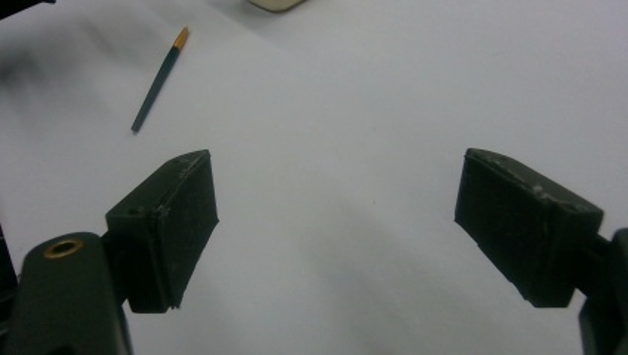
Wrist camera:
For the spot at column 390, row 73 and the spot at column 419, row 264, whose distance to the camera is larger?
the spot at column 390, row 73

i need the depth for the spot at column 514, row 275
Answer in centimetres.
8.3 cm

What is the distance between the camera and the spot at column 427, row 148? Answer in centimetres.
21.2 cm

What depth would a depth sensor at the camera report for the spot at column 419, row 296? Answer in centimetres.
16.1 cm

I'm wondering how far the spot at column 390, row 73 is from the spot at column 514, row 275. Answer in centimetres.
20.9 cm

